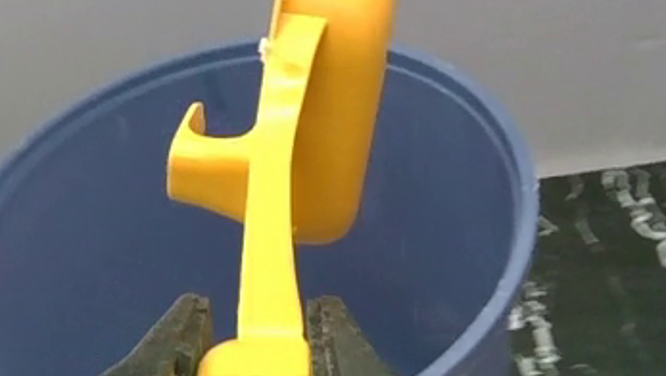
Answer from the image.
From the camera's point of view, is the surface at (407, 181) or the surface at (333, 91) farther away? The surface at (407, 181)
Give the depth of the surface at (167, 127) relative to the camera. 431 mm
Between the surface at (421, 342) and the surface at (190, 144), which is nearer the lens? The surface at (190, 144)
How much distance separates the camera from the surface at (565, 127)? 700 mm
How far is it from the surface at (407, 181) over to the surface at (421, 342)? 90 mm
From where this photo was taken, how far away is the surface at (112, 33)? 631 mm
